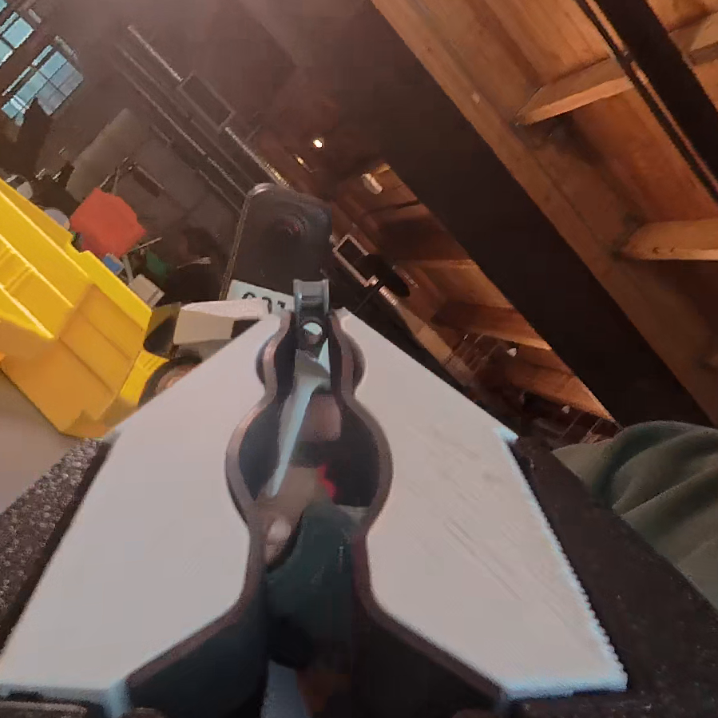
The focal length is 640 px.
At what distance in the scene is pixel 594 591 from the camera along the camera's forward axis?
0.074 meters

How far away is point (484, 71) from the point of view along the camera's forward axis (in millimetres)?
4324

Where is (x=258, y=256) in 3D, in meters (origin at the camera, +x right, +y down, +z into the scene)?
(-0.051, -0.049, 0.321)

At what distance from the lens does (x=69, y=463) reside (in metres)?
0.088

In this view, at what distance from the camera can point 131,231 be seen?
320.4 centimetres

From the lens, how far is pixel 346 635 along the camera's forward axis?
319 mm

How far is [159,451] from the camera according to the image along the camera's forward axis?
0.092 meters

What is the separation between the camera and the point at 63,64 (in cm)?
483.3

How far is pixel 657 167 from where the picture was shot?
4.184m

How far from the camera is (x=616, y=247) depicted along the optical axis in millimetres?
4808
